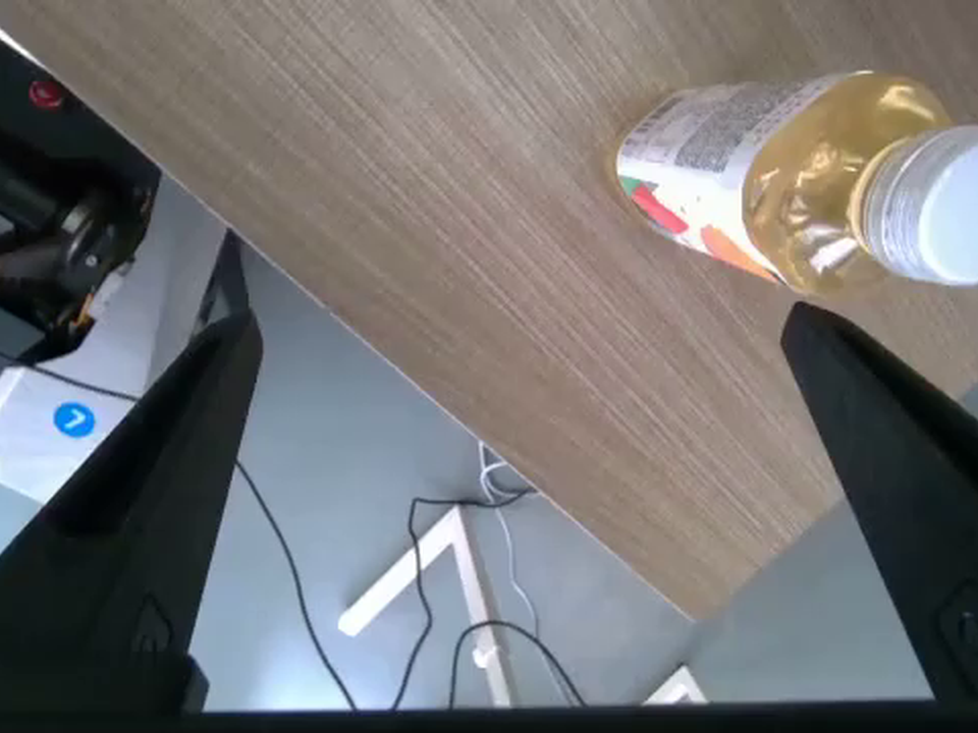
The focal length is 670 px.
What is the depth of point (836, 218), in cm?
18.9
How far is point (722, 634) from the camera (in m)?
1.56
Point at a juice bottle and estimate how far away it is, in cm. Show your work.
Pixel: (795, 174)
Edge pixels: (829, 75), (842, 289)
Span in the image = √((842 - 829)² + (289 - 75)²) = 214 px
Actual span ≈ 6.6 cm
Distance = focal length · actual span / span in the image = 670 · 6.6 / 214 = 20.7 cm
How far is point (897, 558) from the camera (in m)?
0.09
